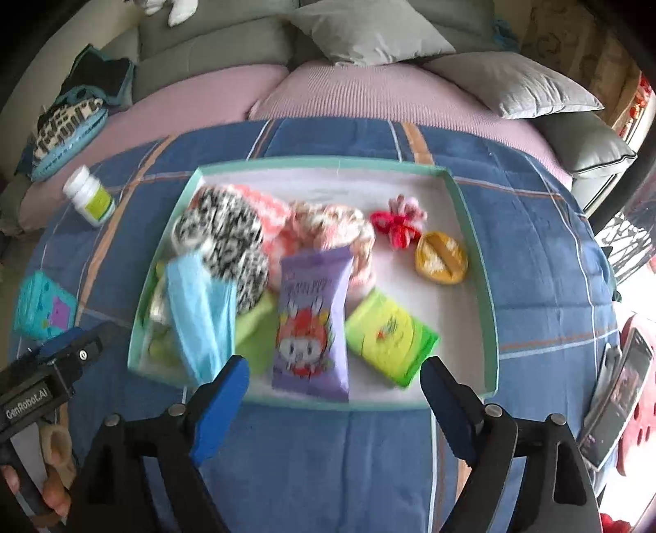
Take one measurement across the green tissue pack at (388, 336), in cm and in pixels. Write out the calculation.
Real size ~ 4.5 cm
Endpoints: (368, 363), (407, 311)
Size in pixels = sqrt((407 - 368)**2 + (363 - 311)**2) = 65 px
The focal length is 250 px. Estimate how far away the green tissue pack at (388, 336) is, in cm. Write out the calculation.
Distance = focal length * real size / size in pixels = 250 * 4.5 / 65 = 17.3 cm
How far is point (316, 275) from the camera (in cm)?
16.7
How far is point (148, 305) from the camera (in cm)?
17.8
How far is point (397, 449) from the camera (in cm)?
15.1
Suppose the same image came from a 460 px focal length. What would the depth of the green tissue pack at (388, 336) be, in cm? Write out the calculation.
Distance = focal length * real size / size in pixels = 460 * 4.5 / 65 = 31.8 cm
